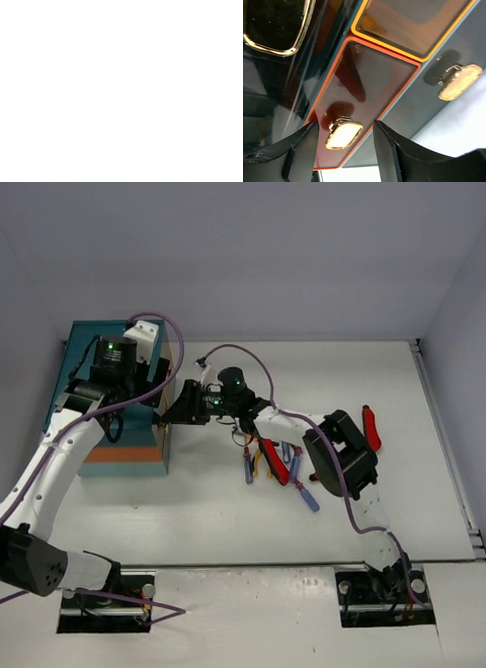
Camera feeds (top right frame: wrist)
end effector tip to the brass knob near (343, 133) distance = 1.3 centimeters
